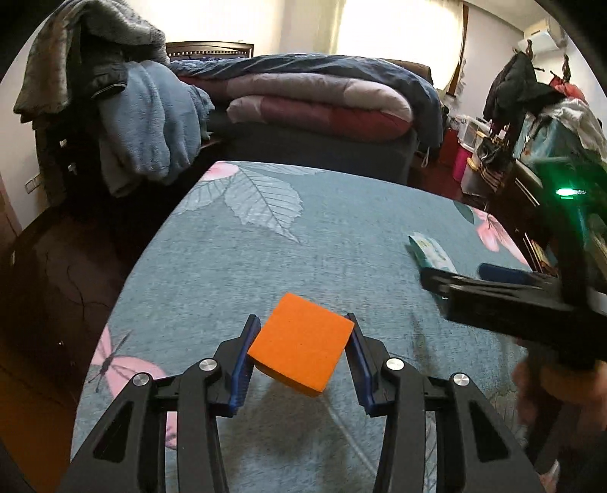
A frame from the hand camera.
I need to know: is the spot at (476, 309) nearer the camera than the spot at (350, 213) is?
yes
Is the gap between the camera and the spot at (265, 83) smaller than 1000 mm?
yes
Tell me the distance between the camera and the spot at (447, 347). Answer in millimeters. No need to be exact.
160
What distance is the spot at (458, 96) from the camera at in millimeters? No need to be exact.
1809
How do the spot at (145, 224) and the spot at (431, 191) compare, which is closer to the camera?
spot at (145, 224)
